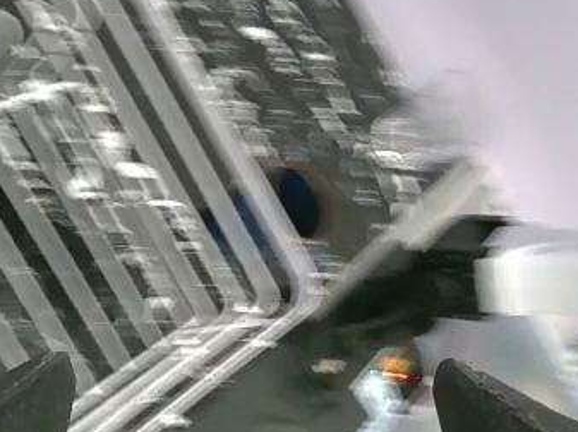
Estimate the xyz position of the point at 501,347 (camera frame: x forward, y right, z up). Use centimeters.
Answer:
(76.2, 24.3, -15.1)

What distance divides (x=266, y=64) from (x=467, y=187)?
0.309 m

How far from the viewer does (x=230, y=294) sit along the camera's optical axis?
53.4 cm

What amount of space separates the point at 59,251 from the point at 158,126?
5.63 inches

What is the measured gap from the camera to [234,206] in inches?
22.31

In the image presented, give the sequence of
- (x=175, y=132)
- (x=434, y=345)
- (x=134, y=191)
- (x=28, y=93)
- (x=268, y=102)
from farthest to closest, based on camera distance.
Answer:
(x=434, y=345)
(x=268, y=102)
(x=175, y=132)
(x=134, y=191)
(x=28, y=93)

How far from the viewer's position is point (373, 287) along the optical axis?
59.1cm

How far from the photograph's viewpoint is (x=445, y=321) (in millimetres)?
533

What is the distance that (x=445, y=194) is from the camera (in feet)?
2.571

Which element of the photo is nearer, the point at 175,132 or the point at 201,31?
the point at 175,132

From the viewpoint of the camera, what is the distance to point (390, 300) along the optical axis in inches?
22.15

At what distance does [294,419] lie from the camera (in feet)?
1.739

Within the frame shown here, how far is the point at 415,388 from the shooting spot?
2.096ft

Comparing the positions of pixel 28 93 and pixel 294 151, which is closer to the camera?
pixel 28 93

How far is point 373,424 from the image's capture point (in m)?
0.587

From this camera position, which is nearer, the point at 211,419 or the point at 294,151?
the point at 211,419

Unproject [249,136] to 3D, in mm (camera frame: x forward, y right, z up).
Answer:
(605, -36, 70)

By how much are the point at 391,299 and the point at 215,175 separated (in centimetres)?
18.0

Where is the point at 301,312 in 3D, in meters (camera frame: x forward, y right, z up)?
(0.574, 0.010, -0.084)

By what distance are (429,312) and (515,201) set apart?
1.207ft

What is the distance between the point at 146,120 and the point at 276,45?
19.1 centimetres

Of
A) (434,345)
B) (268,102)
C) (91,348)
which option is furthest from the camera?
(434,345)

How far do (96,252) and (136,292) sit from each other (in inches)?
1.57
